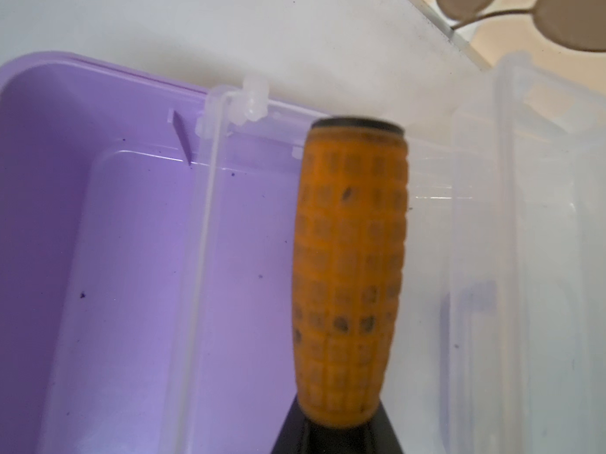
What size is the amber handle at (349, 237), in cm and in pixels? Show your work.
True size ≈ 6.2 cm
Edges: (337, 427), (357, 126)
Apparent size = √((357 − 337)² + (427 − 126)²) = 302 px
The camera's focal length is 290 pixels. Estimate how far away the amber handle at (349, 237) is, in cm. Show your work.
Distance from the camera = focal length × true size ÷ apparent size = 290 × 6.2 ÷ 302 = 6.0 cm
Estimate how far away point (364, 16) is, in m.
0.253
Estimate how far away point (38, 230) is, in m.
0.129
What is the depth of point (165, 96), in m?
0.128
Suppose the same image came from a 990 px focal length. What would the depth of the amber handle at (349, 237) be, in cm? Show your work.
Distance from the camera = focal length × true size ÷ apparent size = 990 × 6.2 ÷ 302 = 20.3 cm
